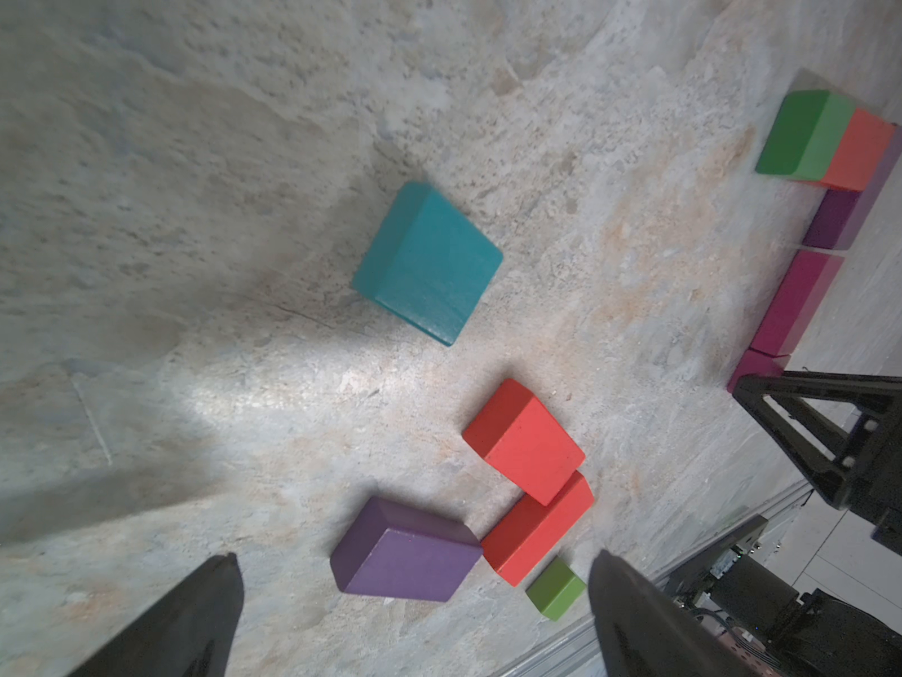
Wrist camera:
Input: How far in front of the tool tip does the purple stem block at (840, 218) sit along the tool axis, ignoring sideways offset? [m]
Output: 0.160 m
Input: Estimate the straight-line distance from the gripper tips to the red square at (857, 152). [m]
Output: 0.265 m
Input: Give the lateral move that would center the gripper on the purple stem block at (840, 218). [m]
Output: 0.238 m right
Input: Left or right: which way must the jaws travel to line up with the green square at (798, 134)?
Output: right
Input: From what the wrist cam shows, up or down to be dead-on the purple stem block at (840, 218)?
Output: up
Input: Across and up/down, how far is the teal block at (427, 264) from where the TCP is pointing? [m]
Output: 0.002 m right; 0.064 m up
